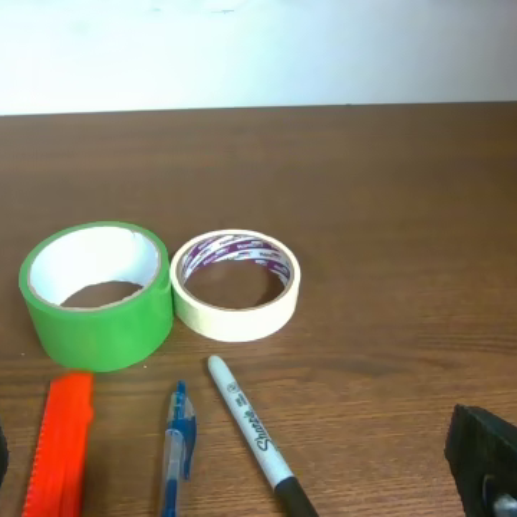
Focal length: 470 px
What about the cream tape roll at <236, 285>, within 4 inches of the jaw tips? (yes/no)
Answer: No
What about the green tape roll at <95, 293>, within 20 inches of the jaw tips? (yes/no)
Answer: Yes
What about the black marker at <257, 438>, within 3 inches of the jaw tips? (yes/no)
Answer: No
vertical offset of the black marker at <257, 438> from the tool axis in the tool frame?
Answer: Down by 4.5 inches
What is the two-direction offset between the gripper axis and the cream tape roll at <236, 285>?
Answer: Right by 0.1 inches, then down by 3.6 inches
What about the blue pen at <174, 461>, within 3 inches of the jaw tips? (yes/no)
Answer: No
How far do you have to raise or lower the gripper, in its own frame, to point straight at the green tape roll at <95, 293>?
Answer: Down by 3.6 inches
